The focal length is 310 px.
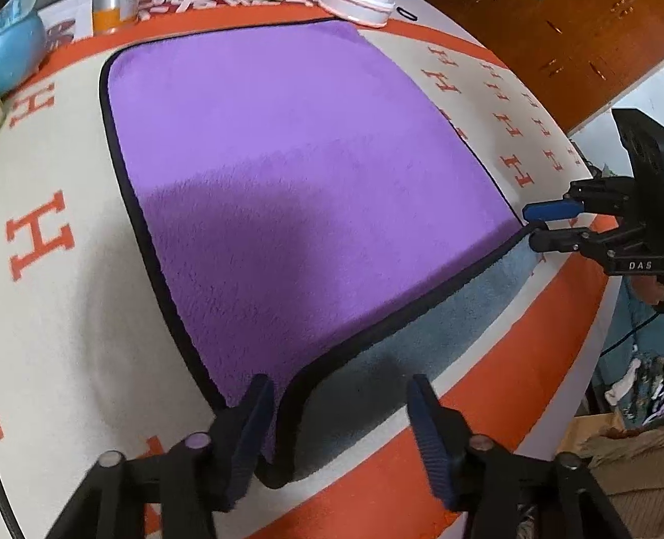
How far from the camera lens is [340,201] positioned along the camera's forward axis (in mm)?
187

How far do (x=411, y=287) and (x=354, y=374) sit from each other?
0.243 ft

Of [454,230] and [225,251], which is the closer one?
[225,251]

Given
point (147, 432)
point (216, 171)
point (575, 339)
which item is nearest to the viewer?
point (147, 432)

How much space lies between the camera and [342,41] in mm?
278

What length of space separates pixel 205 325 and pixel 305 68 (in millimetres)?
228

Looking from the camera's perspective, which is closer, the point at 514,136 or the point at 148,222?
the point at 148,222

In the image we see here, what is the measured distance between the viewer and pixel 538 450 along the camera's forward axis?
17.7 centimetres

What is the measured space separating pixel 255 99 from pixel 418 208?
14.1cm

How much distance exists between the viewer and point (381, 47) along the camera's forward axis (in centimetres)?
31.8

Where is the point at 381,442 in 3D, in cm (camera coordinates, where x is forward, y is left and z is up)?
(14.3, -2.5, -8.9)

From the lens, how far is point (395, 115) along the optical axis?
24.7 centimetres

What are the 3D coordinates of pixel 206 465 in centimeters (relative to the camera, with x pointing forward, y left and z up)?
(6.2, 3.2, -4.8)

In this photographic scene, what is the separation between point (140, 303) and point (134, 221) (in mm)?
44

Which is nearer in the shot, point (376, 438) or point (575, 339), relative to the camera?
point (376, 438)

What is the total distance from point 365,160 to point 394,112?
0.08 meters

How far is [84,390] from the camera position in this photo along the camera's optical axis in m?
0.10

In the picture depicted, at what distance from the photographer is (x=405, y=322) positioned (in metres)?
0.15

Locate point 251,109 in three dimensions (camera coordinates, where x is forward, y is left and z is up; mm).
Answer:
(192, 55, 112)

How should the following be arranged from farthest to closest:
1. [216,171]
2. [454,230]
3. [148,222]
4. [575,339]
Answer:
[575,339], [454,230], [216,171], [148,222]

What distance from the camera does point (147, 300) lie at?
0.13 metres

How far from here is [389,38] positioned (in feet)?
1.12

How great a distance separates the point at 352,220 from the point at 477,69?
1.587 feet
